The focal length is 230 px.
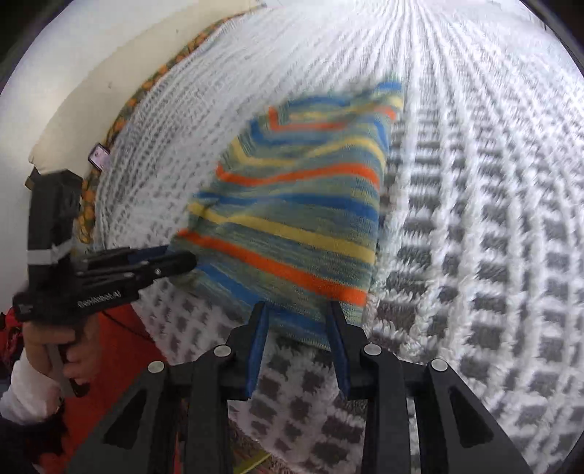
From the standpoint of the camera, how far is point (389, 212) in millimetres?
155

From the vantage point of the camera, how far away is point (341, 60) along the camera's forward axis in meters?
0.33

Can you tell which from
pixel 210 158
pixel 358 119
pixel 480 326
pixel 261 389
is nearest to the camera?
pixel 480 326

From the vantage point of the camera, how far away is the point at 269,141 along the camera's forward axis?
236 millimetres

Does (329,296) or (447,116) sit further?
(447,116)

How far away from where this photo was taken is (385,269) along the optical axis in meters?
0.14

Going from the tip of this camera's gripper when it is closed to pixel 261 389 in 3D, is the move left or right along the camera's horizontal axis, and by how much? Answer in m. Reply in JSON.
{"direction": "left", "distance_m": 0.024}

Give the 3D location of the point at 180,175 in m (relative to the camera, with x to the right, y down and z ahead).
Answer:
(-0.207, -0.138, 0.361)

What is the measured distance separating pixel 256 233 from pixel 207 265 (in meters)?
0.06

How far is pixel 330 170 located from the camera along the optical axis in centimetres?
16.5

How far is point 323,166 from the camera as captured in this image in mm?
172

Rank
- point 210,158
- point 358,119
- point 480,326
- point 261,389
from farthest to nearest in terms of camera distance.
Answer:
point 210,158 → point 358,119 → point 261,389 → point 480,326

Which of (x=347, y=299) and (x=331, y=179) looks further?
(x=331, y=179)

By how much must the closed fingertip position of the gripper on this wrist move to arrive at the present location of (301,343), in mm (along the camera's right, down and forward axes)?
(4, 22, 6)

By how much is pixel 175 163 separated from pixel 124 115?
0.60 m

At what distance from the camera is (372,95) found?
8.17 inches

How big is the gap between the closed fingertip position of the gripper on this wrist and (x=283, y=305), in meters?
0.02

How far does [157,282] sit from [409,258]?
26.3 centimetres

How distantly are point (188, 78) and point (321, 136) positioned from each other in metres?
0.79

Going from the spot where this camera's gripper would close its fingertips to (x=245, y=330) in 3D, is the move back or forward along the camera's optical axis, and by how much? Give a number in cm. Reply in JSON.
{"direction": "back", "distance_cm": 3.6}

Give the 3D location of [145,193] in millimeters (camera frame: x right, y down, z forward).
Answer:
(-332, -131, 415)

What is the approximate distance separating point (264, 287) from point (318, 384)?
75 mm

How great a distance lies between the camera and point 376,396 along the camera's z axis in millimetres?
55

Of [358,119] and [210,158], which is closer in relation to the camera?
[358,119]

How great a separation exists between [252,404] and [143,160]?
2.126 feet

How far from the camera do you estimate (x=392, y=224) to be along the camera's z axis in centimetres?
15.0

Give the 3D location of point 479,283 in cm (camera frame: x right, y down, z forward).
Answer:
(12.0, 2.0, 10.8)
